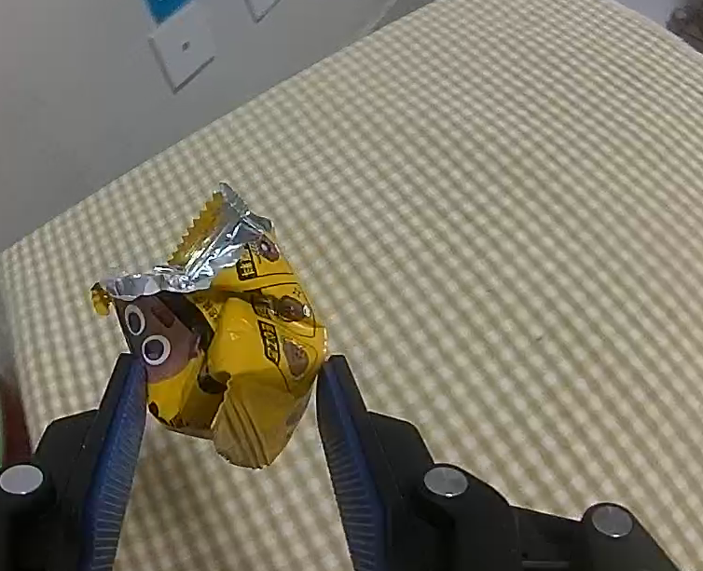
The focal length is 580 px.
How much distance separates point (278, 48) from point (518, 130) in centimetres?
60.5

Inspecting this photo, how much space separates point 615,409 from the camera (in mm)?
257

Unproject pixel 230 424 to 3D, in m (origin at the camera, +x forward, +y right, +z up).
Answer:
(0.121, -0.025, -0.031)

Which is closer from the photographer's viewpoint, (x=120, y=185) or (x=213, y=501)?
(x=213, y=501)

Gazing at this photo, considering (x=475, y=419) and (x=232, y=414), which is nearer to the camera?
(x=232, y=414)

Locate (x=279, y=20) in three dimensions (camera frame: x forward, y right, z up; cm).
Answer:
(82.8, -10.1, 41.2)

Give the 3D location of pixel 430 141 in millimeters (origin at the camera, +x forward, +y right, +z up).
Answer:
(368, 54, 93)

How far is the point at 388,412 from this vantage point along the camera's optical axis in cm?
27.8

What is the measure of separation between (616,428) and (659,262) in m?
0.099

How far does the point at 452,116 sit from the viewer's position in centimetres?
37.4

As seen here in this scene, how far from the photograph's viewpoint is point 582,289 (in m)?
0.294

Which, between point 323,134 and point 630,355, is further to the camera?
point 323,134

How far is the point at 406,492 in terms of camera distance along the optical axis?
0.270 feet

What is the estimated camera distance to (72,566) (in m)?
0.062

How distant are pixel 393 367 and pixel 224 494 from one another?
0.344 ft

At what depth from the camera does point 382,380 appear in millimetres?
287

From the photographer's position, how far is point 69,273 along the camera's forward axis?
1.178 feet

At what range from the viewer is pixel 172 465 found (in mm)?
276

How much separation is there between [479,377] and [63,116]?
1.793 ft

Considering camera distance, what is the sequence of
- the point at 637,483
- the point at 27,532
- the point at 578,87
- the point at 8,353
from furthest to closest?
the point at 578,87 > the point at 8,353 > the point at 637,483 > the point at 27,532

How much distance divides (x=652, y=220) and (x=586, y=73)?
0.441 feet

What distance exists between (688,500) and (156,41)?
2.349ft

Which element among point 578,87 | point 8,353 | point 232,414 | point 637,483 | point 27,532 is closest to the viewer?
point 27,532
